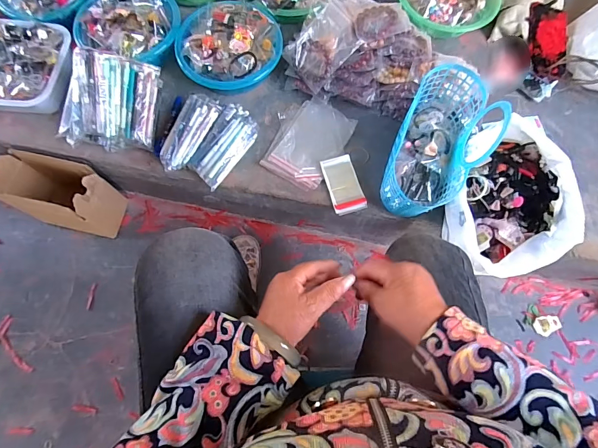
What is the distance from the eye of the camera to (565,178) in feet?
2.020

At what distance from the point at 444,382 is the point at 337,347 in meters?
0.517

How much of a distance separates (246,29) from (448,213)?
1.862 ft

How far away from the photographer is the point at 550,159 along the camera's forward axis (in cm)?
62.8

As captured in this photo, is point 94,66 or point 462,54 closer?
point 94,66

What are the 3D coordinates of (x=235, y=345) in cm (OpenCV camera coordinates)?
(-5.9, 11.3, 33.9)

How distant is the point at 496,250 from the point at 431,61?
1.353ft

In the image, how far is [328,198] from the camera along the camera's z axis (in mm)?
740

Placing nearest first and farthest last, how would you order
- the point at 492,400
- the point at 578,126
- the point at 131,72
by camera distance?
the point at 492,400
the point at 131,72
the point at 578,126

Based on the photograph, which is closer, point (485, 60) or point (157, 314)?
point (157, 314)

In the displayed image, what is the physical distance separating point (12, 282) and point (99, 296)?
8.60 inches

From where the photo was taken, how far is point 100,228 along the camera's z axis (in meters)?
0.855

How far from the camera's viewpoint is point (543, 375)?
31.5cm

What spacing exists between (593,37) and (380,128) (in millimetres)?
546

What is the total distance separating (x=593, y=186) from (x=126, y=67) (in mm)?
999

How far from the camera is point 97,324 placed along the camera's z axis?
0.855m

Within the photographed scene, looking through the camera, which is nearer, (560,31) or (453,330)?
(453,330)

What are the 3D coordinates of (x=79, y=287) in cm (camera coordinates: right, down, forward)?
(-52.4, 15.2, 87.4)

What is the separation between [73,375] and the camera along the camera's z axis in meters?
0.829

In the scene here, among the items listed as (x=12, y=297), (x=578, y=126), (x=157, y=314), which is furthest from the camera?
(x=12, y=297)

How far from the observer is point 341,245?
2.929 feet

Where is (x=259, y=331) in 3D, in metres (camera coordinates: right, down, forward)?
(-0.039, 0.105, 0.355)

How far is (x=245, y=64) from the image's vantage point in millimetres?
749
